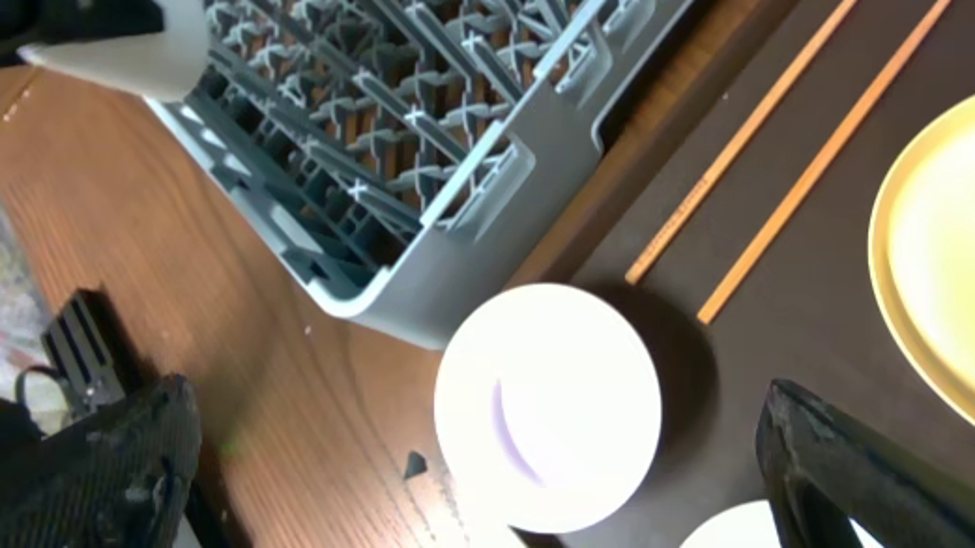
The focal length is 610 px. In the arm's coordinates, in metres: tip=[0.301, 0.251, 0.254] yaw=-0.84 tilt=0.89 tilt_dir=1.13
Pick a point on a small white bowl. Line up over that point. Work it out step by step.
Small white bowl: at (547, 399)
Going straight down, the gripper lands at: (692, 440)
Offset right in the picture ≈ -0.076 m
Offset up in the picture ≈ 0.022 m
Picture right, in the arm's axes = (cos(yaw), sin(yaw)) = (cos(-0.84), sin(-0.84)) = (0.667, -0.745)
Picture up, in the arm's axes = (-sin(yaw), cos(yaw)) = (0.745, 0.667)
Move = offset right * picture right + offset up * picture up = -0.076 * (0.667, -0.745) + 0.022 * (0.745, 0.667) = (-0.034, 0.071) m
New position = tip + move = (0.301, 0.251) + (-0.034, 0.071) = (0.267, 0.322) m
Distance to move = sqrt((-0.034)^2 + 0.071^2) = 0.079 m
Lined up already (within 0.02 m)? 0.079 >= 0.02, so no
